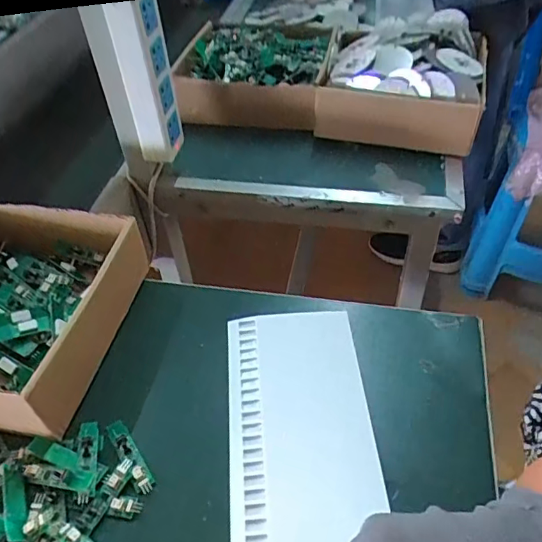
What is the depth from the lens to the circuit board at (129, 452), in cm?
38.4
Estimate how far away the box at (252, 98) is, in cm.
73.0
